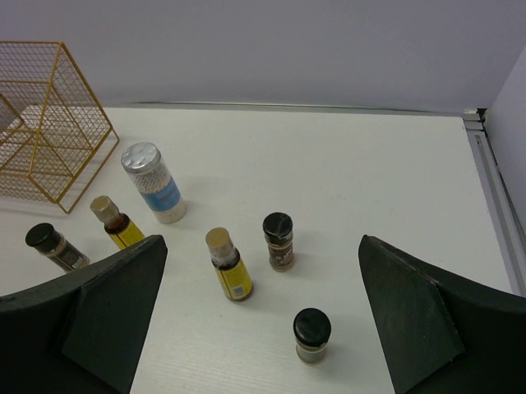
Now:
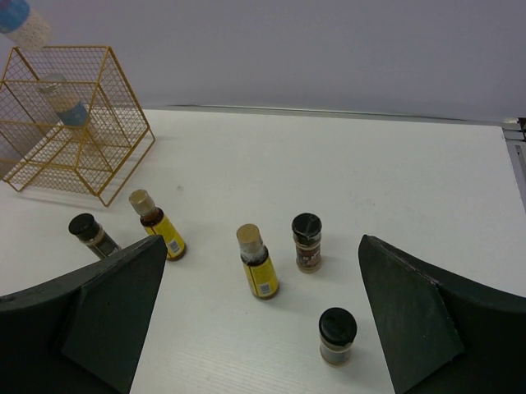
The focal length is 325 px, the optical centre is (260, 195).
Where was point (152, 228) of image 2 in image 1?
[118, 235]
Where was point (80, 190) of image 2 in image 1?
[37, 197]
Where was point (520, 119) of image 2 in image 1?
[479, 109]
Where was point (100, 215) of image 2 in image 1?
[60, 223]
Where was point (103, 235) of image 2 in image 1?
[66, 245]
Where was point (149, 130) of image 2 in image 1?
[112, 130]
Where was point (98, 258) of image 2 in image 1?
[61, 269]
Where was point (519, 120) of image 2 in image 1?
[477, 110]
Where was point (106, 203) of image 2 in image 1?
[67, 210]
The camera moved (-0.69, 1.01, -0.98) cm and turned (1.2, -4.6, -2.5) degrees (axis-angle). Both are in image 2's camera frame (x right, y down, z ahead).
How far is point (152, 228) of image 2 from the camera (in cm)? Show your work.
In image 1: (118, 235)
Lens distortion: small
Corrected for the turn = (118, 235) rotated by (-1.2, 4.6, 2.5) degrees = (146, 235)
Shift in y = 235 − 228 = 7 px, too small to triangulate
Depth ≈ 48.2 cm
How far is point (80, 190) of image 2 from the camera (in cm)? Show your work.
In image 1: (37, 197)
Lens distortion: small
Corrected for the turn = (37, 197) rotated by (-1.2, 4.6, 2.5) degrees = (73, 195)
Shift in x = 73 − 80 = -7 px, too small to triangulate
Depth ≈ 70.6 cm
